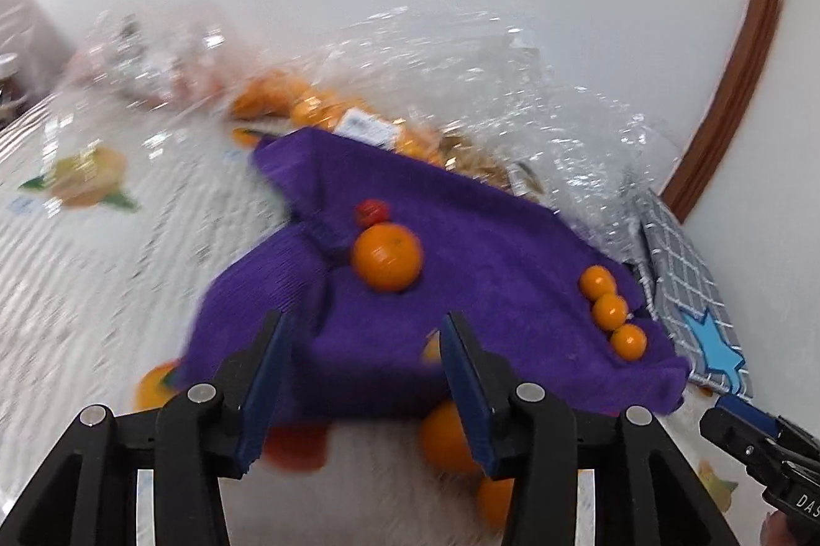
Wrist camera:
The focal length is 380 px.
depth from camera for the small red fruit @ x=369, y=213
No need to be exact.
In this image, the depth of the small red fruit @ x=369, y=213 is roughly 0.26 m.

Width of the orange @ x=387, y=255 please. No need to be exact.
For the orange @ x=387, y=255, the width is 0.04 m.

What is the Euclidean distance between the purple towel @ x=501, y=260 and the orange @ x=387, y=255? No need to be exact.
Measured in 3D, the distance from the purple towel @ x=501, y=260 to the orange @ x=387, y=255 is 0.14 m.

